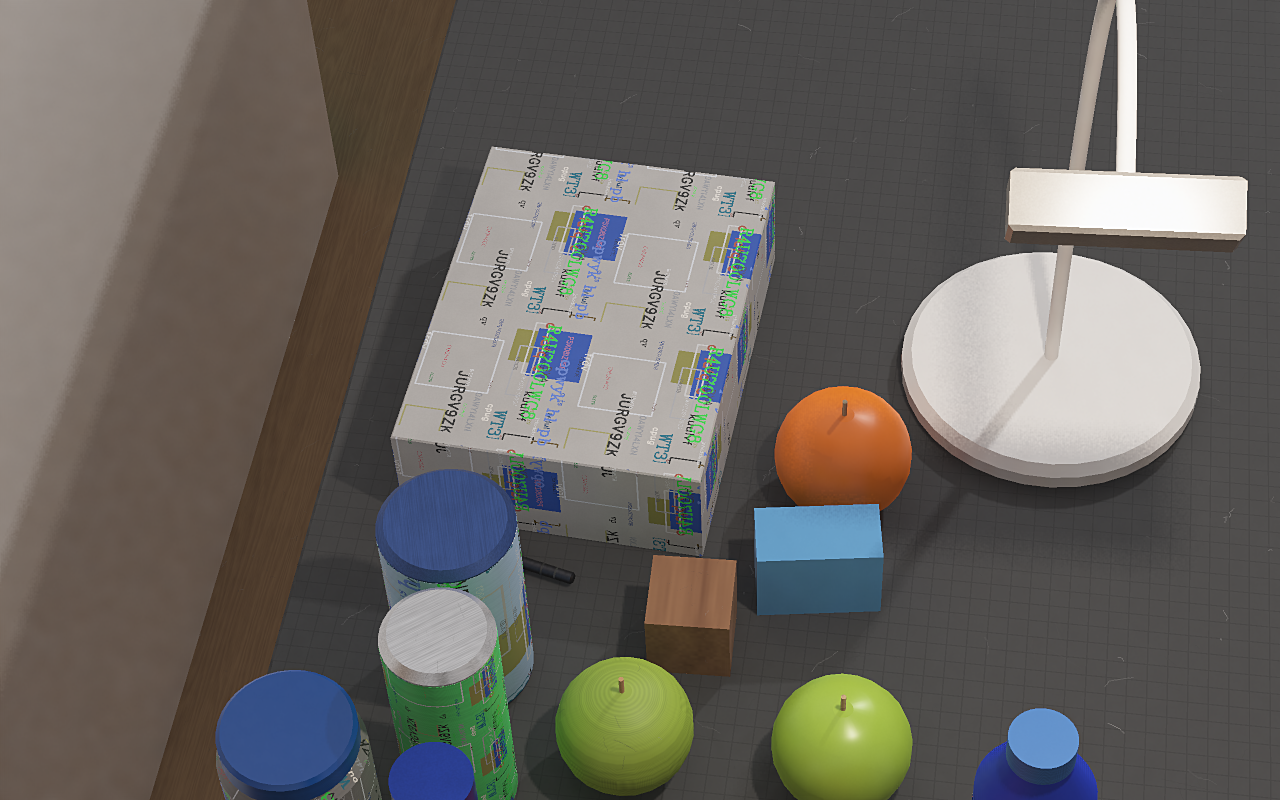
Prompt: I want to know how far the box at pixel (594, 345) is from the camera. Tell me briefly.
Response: Maybe 4.5 feet.

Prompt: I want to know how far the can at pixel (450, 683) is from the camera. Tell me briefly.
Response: The camera is 3.8 feet from the can at pixel (450, 683).

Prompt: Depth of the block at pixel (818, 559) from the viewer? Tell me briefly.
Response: 4.2 feet from the camera.

